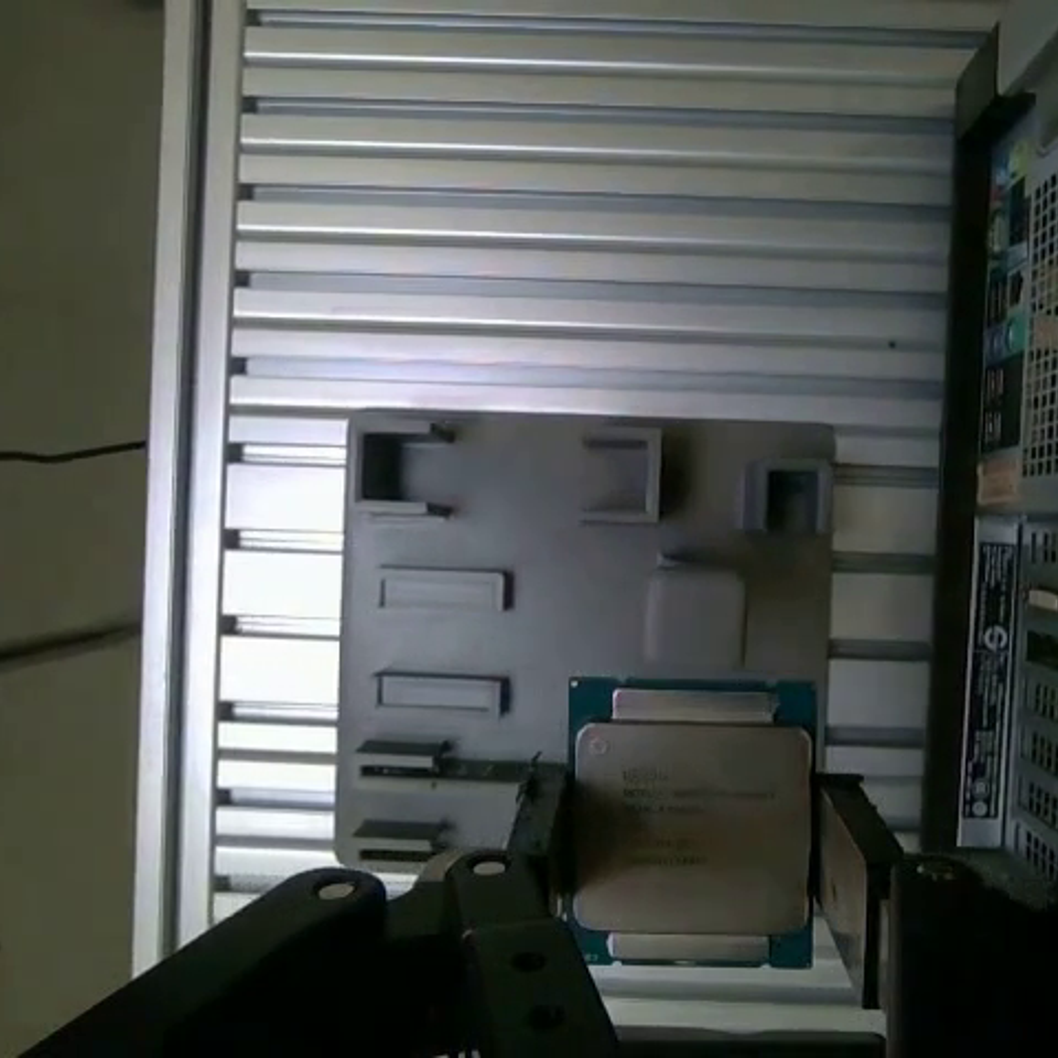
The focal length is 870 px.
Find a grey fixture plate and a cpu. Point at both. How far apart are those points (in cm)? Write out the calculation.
Grey fixture plate: pixel (556, 642), depth ~ 38.9 cm
Cpu: pixel (691, 827), depth ~ 15.6 cm
Difference in the image plane ~ 4.2 cm
Depth difference = 38.9 - 15.6 = 23.3 cm
Distance = sqrt(difference in the image plane**2 + depth difference**2) = sqrt(4.2**2 + 23.3**2) = 23.7 cm
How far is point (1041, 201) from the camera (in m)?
0.324
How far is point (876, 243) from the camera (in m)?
0.391
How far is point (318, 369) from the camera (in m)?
0.397
